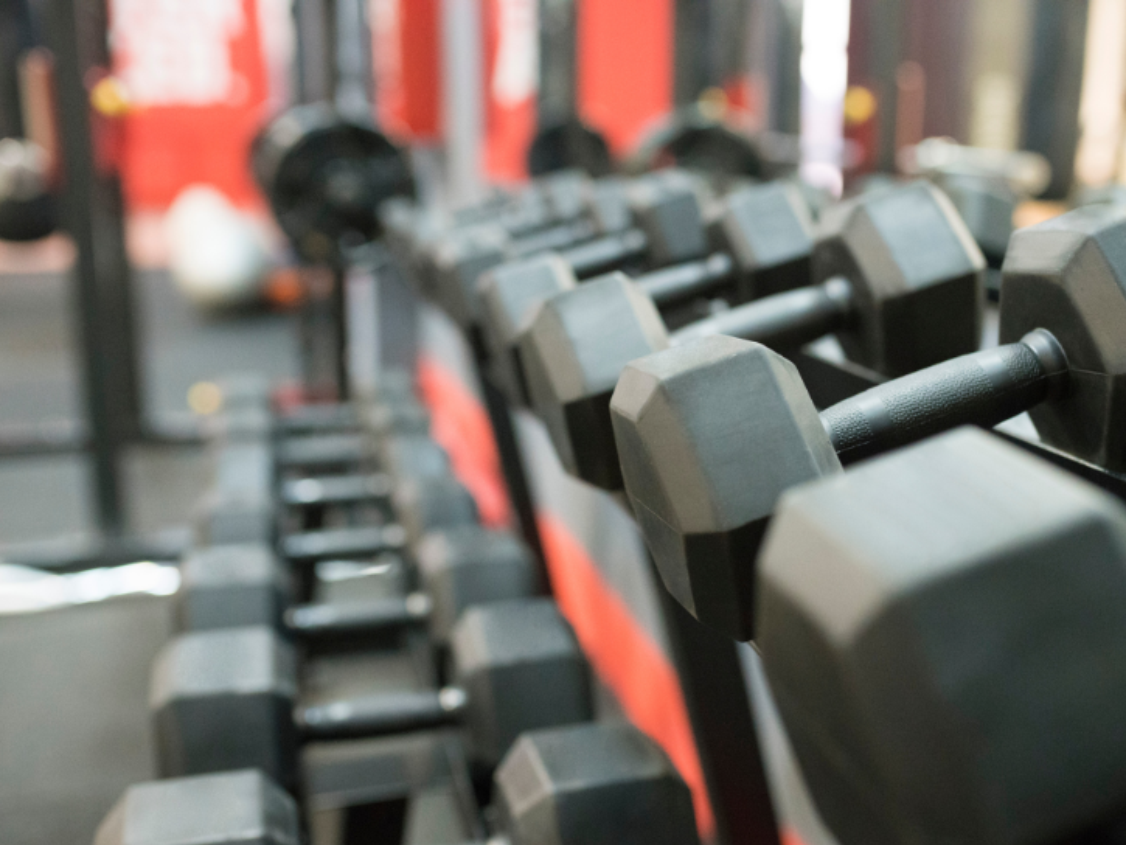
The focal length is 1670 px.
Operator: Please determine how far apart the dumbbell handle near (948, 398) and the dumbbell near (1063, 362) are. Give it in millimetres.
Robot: around 67 mm
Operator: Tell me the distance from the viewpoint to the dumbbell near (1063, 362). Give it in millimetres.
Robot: around 825 mm
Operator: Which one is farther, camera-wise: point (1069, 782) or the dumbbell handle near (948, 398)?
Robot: the dumbbell handle near (948, 398)
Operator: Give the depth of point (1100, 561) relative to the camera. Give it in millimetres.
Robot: around 567 mm
